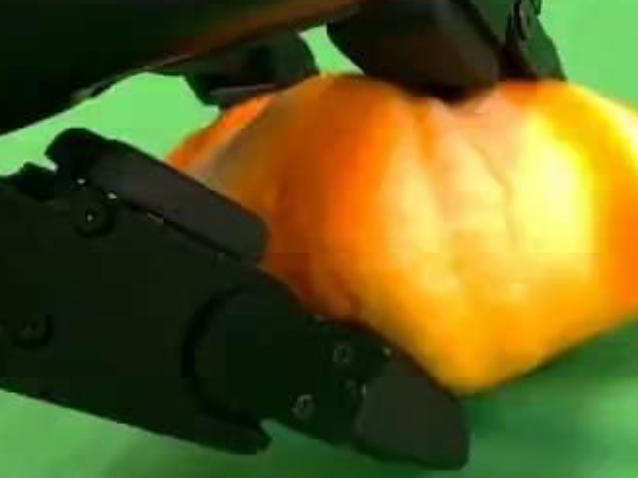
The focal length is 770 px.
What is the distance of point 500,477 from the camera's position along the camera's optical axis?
5.00 inches

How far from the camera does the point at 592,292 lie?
119 mm

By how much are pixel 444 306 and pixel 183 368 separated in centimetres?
4.1

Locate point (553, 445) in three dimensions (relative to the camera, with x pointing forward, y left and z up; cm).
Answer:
(12.8, -4.0, -3.5)

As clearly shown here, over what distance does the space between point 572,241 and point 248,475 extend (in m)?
0.074

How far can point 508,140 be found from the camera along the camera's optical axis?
11.8 centimetres

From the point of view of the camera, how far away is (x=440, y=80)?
12.2cm

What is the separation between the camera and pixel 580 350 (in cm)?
14.0

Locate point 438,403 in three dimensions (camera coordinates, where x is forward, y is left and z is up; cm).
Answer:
(11.7, -1.8, -2.5)

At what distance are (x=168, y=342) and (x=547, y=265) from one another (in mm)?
58

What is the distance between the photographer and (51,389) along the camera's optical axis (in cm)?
8.7

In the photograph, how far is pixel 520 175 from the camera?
117 mm

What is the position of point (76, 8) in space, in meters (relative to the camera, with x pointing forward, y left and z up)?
(0.063, 0.019, 0.019)

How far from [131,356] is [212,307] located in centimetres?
1.1

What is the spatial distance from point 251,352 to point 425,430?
0.109 feet

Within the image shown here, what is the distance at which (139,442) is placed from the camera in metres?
0.163

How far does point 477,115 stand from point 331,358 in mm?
46

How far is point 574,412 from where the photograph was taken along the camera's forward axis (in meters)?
0.131
